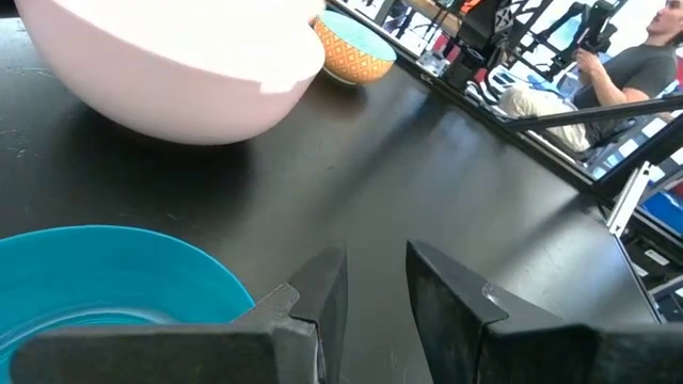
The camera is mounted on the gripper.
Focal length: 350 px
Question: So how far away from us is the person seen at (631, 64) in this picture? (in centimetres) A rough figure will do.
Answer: 164 centimetres

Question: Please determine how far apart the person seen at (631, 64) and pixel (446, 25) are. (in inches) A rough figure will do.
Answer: 62 inches

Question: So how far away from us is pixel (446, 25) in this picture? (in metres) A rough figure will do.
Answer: 0.64 metres

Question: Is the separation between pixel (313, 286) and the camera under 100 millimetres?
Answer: yes

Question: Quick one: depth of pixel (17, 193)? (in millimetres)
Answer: 183 millimetres

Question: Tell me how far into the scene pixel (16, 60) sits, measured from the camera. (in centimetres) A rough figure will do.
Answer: 25 centimetres

